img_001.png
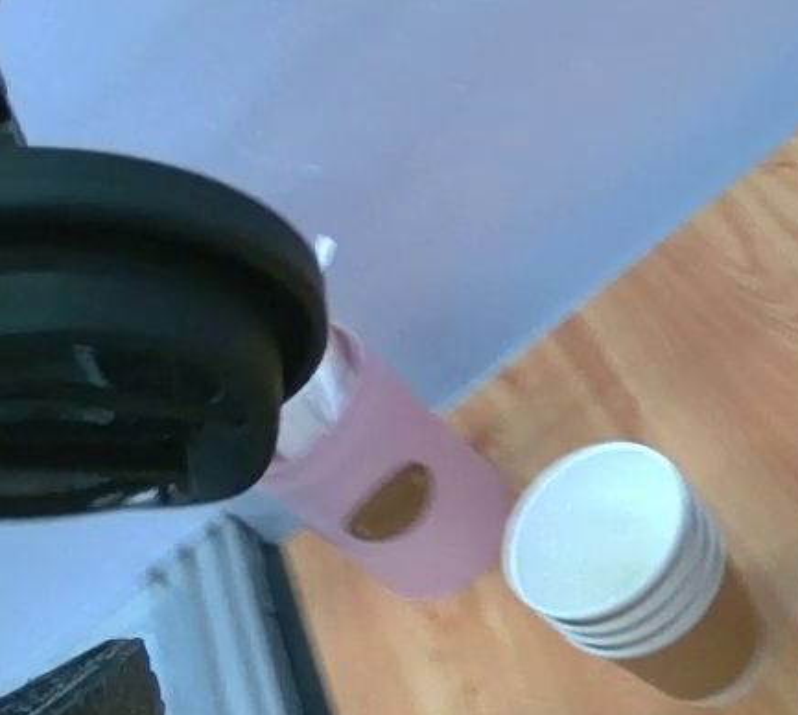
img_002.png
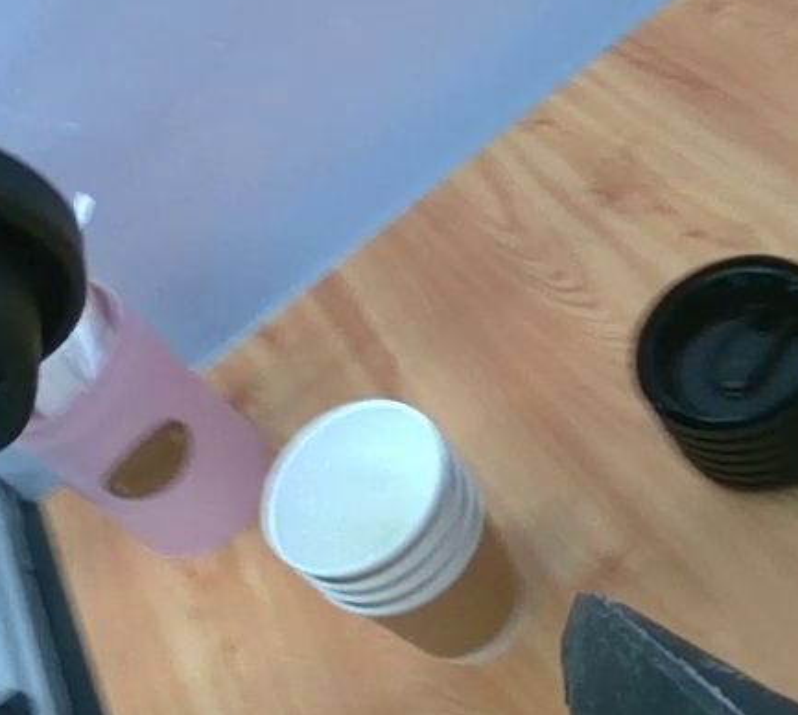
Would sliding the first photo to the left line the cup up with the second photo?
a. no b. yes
b
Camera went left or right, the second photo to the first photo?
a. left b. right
a
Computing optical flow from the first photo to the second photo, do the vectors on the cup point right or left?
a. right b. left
b
